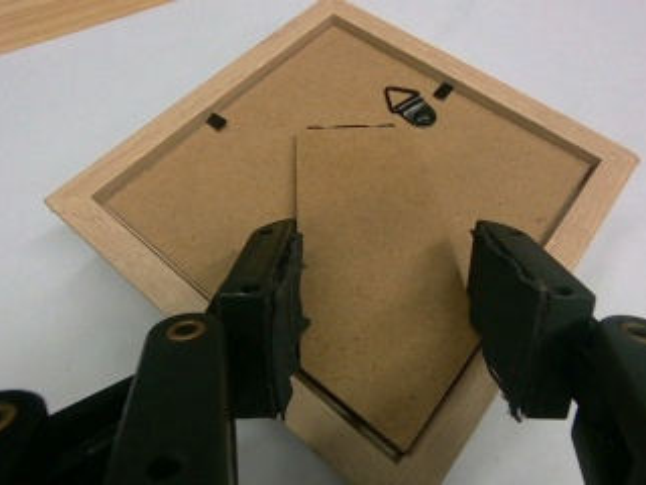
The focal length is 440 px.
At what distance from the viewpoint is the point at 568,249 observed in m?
0.102

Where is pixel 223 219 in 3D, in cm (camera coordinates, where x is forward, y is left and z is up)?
(11.4, 2.5, 0.6)

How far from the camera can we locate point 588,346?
0.066m

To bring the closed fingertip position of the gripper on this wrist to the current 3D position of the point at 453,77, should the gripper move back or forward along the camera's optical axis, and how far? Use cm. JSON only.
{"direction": "forward", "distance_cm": 2.7}

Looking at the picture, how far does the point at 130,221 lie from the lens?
11.5 centimetres

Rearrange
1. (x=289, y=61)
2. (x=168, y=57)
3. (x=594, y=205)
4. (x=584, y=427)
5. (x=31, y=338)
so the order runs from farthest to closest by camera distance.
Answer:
(x=168, y=57)
(x=289, y=61)
(x=31, y=338)
(x=594, y=205)
(x=584, y=427)

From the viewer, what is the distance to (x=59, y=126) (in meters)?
0.173

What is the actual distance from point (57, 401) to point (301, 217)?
87 millimetres

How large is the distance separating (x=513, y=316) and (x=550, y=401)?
1.5 cm

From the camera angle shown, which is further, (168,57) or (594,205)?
(168,57)

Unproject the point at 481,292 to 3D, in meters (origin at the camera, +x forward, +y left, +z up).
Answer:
(0.090, -0.033, -0.010)

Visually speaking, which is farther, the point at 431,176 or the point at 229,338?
the point at 431,176

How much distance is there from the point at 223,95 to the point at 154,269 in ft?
0.205

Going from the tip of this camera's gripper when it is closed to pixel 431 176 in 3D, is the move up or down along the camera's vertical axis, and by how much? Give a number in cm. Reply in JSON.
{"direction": "up", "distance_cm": 2.0}

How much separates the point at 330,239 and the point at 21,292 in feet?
0.339

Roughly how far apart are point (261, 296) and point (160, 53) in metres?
0.163

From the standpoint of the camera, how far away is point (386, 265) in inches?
4.06

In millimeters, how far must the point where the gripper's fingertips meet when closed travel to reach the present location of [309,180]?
28

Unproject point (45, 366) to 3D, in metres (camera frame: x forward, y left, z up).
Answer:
(0.130, 0.080, -0.036)

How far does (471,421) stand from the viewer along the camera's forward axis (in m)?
0.086

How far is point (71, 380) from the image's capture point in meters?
0.128

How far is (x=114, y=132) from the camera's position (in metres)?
0.172

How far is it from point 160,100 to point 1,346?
10.3 cm

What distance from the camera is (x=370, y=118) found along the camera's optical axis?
0.446ft

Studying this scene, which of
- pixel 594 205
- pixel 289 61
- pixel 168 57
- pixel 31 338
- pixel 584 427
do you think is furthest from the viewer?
pixel 168 57

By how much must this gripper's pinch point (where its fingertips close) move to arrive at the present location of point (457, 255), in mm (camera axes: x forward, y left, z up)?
(-7, -17, -1)

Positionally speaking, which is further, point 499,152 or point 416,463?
point 499,152
